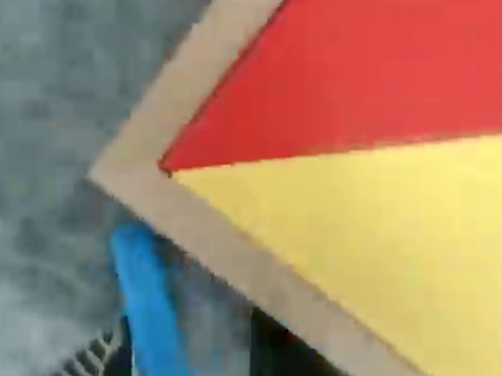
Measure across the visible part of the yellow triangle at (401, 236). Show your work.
True span: about 4.0 cm
Opposite edges: (345, 309), (479, 138)
Span in the image = sqrt((479 - 345)^2 + (309 - 138)^2) = 217 px
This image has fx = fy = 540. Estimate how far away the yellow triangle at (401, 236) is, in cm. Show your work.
Depth = focal length * true span / span in the image = 540 * 4.0 / 217 = 10.0 cm
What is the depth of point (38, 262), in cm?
11.6
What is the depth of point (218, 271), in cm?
10.7
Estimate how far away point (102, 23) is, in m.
0.101
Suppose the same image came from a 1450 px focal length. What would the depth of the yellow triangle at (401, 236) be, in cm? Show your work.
Depth = focal length * true span / span in the image = 1450 * 4.0 / 217 = 26.7 cm
